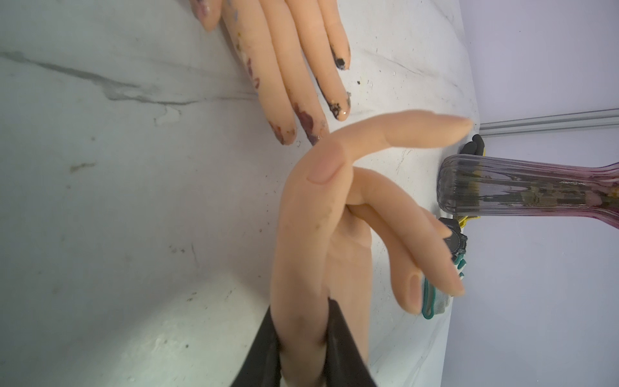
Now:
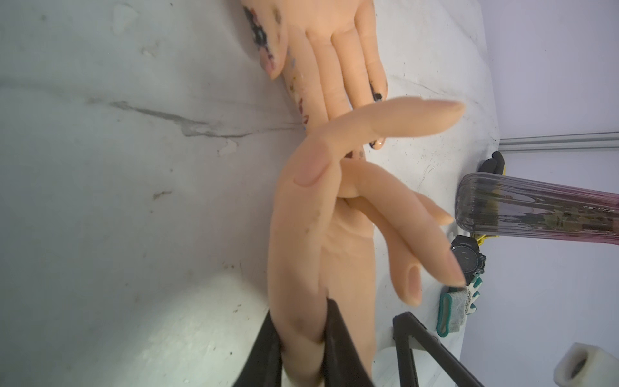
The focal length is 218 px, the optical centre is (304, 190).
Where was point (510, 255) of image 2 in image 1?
[493, 236]
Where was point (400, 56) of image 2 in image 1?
[371, 30]
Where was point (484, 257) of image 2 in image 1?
[465, 237]
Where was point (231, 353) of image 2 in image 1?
[187, 346]
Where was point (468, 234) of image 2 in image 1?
[451, 216]
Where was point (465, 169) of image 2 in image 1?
[446, 151]
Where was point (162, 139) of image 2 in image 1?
[77, 101]
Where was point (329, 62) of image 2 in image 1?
[281, 20]
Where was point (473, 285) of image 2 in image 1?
[457, 267]
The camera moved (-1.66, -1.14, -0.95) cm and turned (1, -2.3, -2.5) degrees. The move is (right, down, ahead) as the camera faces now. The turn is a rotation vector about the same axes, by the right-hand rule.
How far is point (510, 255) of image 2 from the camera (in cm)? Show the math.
In image 1: (493, 236)
Lens distortion: small
Without the rotation = (493, 236) rotated by (-1, 2.3, 2.5) degrees = (507, 251)
Shift in y = 251 - 255 = -4 px, too small to triangulate
Depth ≈ 59.3 cm
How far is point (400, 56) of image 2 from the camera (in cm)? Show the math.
In image 1: (371, 30)
Lens distortion: small, but non-square pixels can throw off triangulation
Depth ≈ 21.2 cm
